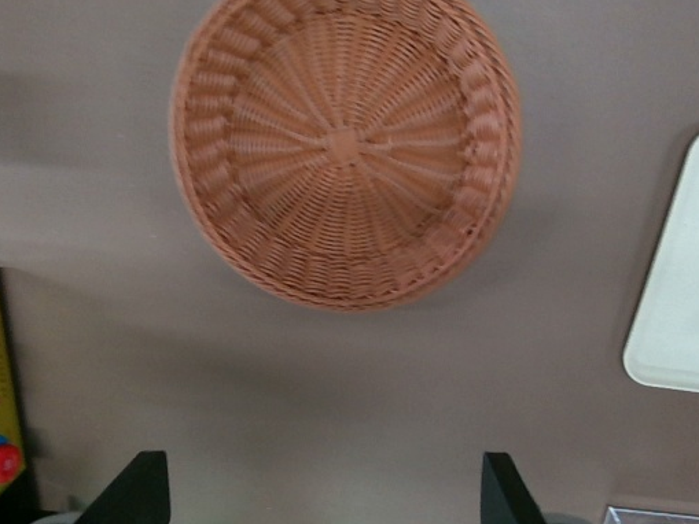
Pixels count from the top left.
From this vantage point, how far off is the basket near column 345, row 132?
48.9 centimetres
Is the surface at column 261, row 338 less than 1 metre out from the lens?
yes
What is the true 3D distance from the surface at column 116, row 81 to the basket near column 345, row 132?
21.9 centimetres
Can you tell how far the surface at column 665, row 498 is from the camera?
57.8 centimetres
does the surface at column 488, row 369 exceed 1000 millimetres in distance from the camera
no
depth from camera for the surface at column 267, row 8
44.3 centimetres
